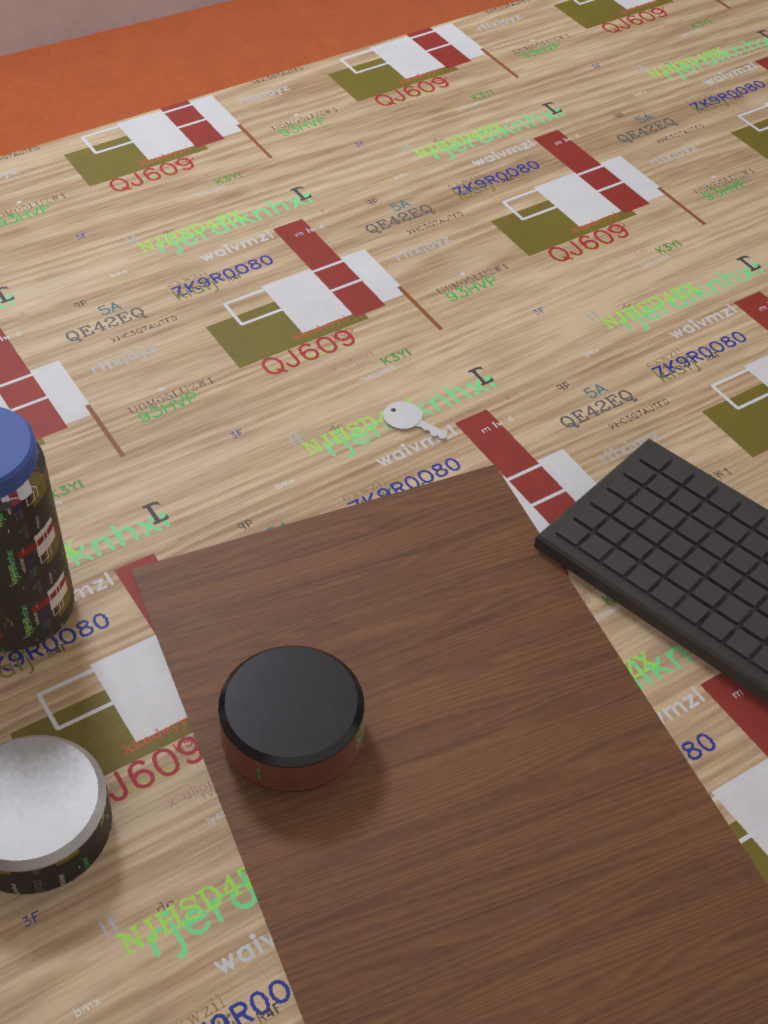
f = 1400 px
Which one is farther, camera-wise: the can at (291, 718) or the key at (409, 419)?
The key.
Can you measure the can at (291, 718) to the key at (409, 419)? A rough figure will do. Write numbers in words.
Twelve inches.
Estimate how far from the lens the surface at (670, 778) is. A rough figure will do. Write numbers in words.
Thirty-two inches.
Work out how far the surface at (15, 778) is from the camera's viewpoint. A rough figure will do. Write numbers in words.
Thirty inches.
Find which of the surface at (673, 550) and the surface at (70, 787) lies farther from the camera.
The surface at (673, 550).
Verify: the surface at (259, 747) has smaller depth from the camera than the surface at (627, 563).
Yes.
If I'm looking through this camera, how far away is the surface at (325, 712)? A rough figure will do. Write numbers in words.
Thirty-two inches.
